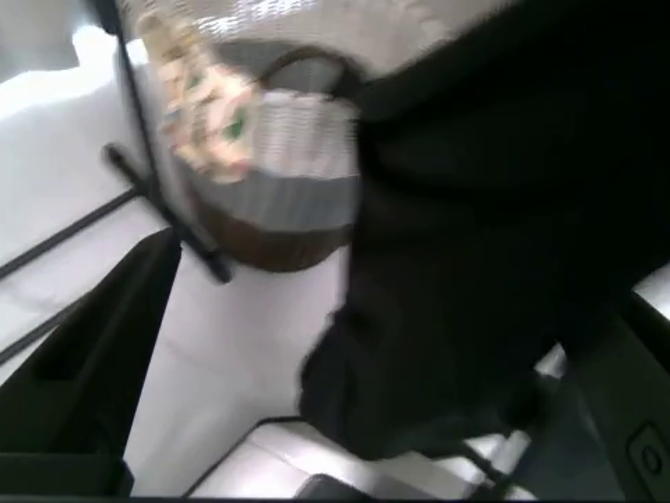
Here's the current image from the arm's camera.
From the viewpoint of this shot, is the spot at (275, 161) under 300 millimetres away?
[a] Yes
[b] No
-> [b]
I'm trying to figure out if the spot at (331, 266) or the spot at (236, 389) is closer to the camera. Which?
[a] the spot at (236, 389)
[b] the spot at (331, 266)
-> [a]
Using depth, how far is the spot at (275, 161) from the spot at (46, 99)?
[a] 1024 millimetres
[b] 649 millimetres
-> [b]
